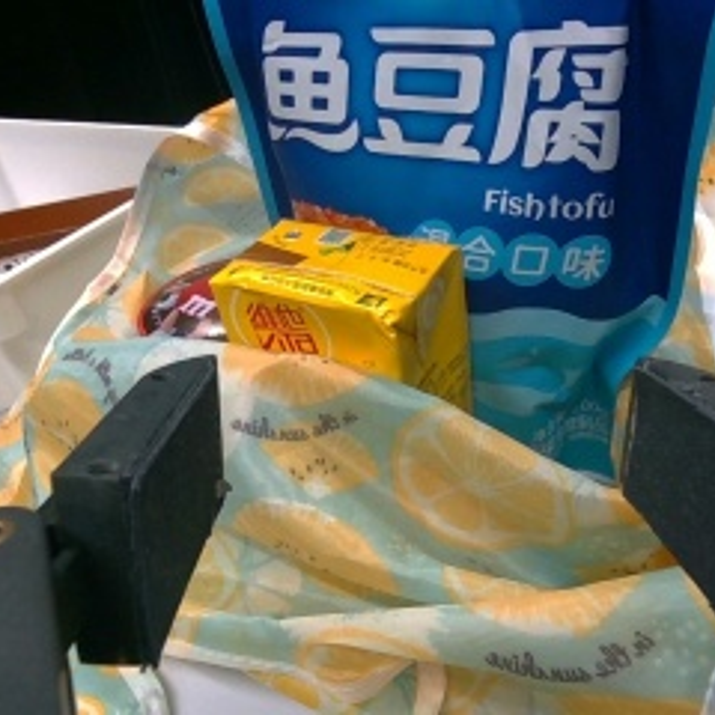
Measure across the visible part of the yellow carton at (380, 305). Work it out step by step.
True size ≈ 7.1 cm
Endpoints: (232, 262), (464, 329)
Size in pixels = sqrt((464 - 232)^2 + (329 - 262)^2) = 241 px
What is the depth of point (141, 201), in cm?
27.8
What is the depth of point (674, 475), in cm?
8.9
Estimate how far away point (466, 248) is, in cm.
19.2
